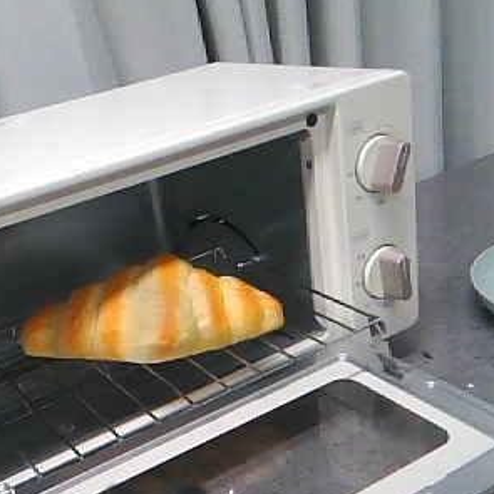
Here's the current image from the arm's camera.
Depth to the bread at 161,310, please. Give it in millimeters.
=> approximately 457 mm
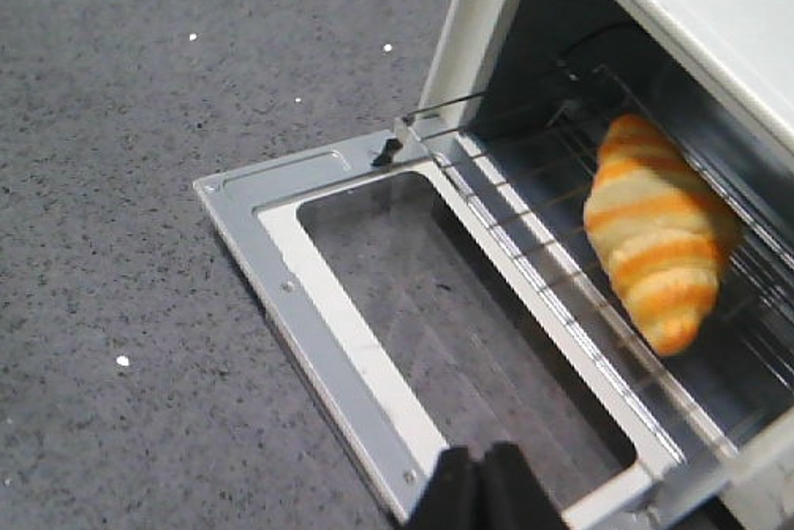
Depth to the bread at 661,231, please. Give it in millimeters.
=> approximately 385 mm
